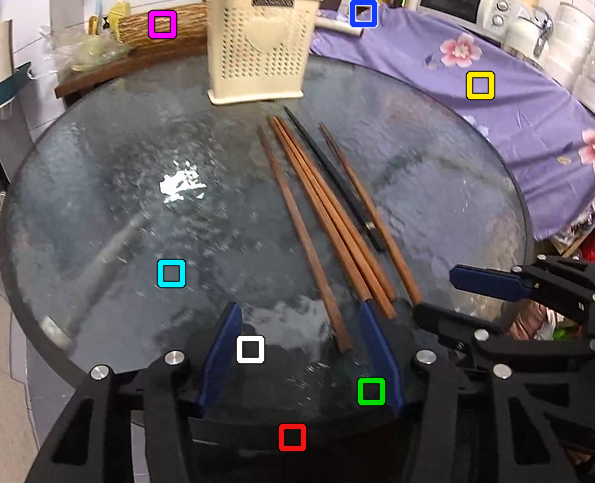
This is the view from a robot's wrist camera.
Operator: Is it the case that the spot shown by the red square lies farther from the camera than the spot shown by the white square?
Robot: no
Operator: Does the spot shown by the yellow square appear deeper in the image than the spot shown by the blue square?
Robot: no
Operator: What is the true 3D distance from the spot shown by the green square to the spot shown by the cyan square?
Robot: 140mm
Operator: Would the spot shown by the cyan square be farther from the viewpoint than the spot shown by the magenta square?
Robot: no
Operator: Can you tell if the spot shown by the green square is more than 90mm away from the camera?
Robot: yes
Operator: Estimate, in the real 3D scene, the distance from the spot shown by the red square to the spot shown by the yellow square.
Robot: 962mm
